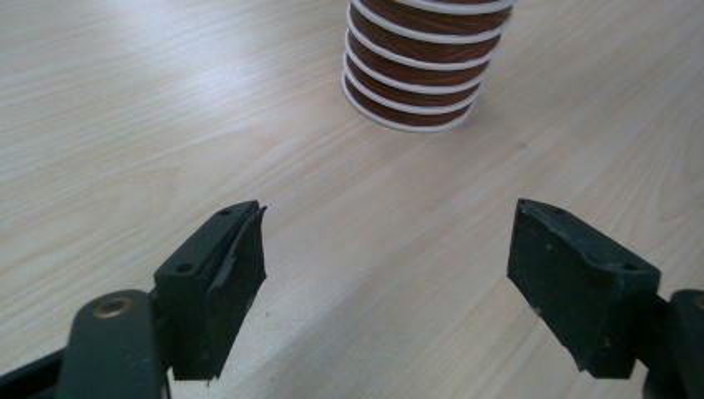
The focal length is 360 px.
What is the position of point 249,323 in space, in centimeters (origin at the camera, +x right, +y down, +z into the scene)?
(-4.1, 4.9, 14.4)

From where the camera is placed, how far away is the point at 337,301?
0.152 m

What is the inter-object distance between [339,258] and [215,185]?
0.243 ft

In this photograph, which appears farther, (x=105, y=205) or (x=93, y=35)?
(x=93, y=35)

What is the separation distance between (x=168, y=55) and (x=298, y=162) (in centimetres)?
12.9

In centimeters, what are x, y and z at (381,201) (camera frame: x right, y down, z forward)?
(1.5, 0.1, 18.5)

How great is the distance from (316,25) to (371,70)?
4.36 inches

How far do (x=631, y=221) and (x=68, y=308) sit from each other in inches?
10.54

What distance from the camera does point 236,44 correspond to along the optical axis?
254 millimetres

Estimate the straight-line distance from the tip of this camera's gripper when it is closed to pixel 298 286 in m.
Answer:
0.061

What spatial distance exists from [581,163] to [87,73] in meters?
0.307

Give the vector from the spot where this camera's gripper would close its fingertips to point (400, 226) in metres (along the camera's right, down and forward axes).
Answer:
(0.014, 0.006, 0.063)

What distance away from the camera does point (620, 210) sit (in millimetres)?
194

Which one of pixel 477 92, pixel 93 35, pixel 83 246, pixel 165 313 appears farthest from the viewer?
pixel 93 35

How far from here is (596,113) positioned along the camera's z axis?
24.3cm

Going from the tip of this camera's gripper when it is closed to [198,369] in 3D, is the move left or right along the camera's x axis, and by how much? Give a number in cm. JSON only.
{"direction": "left", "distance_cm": 3.9}

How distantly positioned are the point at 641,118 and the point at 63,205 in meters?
0.346

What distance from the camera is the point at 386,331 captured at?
0.147 meters

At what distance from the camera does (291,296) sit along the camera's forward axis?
152 mm

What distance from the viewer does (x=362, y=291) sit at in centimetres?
15.6

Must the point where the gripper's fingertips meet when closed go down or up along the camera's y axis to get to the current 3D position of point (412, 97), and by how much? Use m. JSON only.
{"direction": "up", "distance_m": 0.064}

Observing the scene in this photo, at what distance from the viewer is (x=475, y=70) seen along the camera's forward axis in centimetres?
19.2

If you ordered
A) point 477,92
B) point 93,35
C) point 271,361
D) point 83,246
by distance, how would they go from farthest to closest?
point 93,35, point 477,92, point 83,246, point 271,361

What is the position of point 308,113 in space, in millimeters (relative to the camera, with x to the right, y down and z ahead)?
(-27, -52, 218)

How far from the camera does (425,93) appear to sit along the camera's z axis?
0.640ft

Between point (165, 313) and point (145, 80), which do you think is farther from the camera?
point (145, 80)

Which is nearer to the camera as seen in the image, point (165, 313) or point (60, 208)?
point (165, 313)
